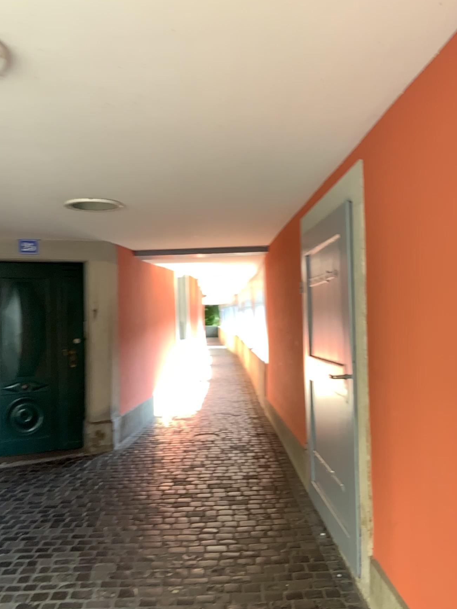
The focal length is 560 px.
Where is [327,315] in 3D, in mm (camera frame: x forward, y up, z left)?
(3320, -66, -583)

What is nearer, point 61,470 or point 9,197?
point 9,197

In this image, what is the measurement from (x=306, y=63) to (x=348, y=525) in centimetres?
217

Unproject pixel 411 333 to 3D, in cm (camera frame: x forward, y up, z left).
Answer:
(201, -11, -65)

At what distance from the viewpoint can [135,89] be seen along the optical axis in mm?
1941

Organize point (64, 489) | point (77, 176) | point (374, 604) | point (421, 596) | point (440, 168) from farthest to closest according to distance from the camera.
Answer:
point (64, 489) → point (77, 176) → point (374, 604) → point (421, 596) → point (440, 168)

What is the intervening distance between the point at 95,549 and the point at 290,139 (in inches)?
97.6

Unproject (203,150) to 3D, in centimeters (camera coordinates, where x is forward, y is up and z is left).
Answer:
(266, 73, 12)

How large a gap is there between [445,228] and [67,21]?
121 cm

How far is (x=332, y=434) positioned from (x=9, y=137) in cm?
224

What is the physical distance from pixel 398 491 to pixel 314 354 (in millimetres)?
1602

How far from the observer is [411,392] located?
2.02 m

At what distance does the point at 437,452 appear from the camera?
179cm

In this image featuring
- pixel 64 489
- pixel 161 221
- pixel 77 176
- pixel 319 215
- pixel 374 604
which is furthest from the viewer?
pixel 161 221

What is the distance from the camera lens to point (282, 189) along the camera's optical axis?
355 cm

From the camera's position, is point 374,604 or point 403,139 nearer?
point 403,139

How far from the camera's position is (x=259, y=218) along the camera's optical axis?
15.2 feet

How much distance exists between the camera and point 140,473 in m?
4.56

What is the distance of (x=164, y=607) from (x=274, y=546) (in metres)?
0.82

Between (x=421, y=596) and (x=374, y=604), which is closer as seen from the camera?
(x=421, y=596)

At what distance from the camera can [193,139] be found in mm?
2500

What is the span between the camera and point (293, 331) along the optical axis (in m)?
4.95

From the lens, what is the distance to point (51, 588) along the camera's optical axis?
2.78 metres
